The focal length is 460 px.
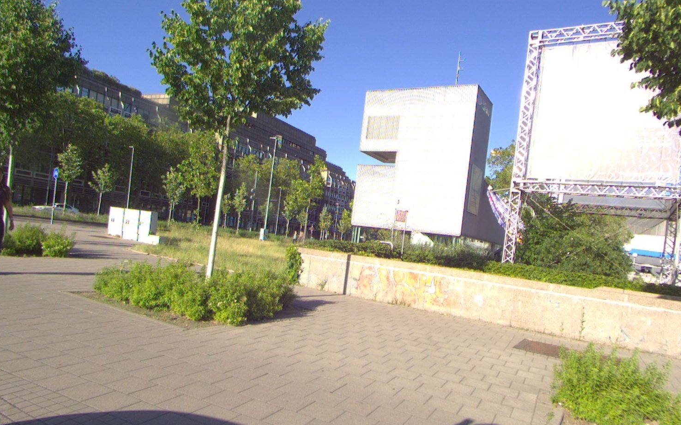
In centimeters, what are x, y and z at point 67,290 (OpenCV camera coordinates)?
(-438, 121, 745)

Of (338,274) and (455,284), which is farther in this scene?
(338,274)

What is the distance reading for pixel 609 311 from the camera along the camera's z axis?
771 cm

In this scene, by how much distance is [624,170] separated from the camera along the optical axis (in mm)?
13490

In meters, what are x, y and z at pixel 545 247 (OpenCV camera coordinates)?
(6.79, 1.10, 14.70)

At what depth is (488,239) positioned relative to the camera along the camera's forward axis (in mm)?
40145

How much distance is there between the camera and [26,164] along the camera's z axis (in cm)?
5661

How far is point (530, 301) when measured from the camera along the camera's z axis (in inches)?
331

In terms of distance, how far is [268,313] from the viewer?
685cm

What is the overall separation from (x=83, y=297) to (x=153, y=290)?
1261 millimetres

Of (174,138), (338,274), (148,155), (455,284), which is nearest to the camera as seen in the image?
(455,284)

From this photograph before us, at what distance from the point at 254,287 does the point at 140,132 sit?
7767cm

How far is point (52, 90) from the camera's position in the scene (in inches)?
464

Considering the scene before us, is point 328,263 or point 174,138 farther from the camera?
point 174,138

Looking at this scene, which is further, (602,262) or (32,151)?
(32,151)

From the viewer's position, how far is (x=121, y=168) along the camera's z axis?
6661cm

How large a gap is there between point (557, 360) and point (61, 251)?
36.1 ft

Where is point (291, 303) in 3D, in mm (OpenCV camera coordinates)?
(-872, 1596, 8157)

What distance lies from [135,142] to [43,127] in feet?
205

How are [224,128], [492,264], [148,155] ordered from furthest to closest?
1. [148,155]
2. [492,264]
3. [224,128]

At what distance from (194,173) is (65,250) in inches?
739

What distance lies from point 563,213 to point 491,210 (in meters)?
24.5

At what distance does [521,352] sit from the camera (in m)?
6.42
